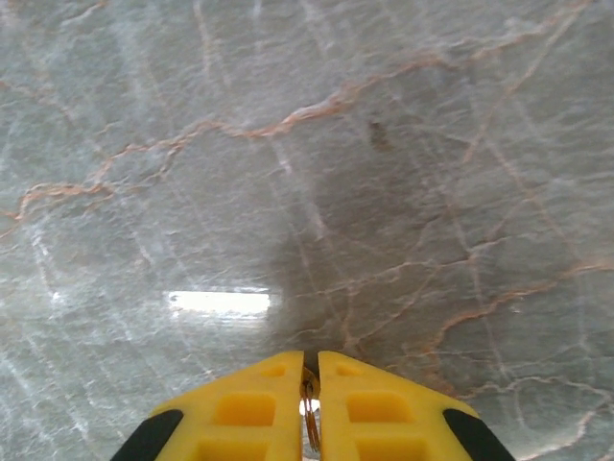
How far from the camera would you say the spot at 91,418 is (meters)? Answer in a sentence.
It's about 0.116 metres away.
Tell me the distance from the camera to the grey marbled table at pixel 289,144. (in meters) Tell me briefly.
Approximately 0.079 metres.
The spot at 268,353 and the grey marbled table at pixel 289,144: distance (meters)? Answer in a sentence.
My estimate is 0.053 metres.
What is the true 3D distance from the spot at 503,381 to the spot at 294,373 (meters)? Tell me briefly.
Around 0.048 metres, point to point.
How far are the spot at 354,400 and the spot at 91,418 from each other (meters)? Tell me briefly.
About 0.094 metres, straight-line.
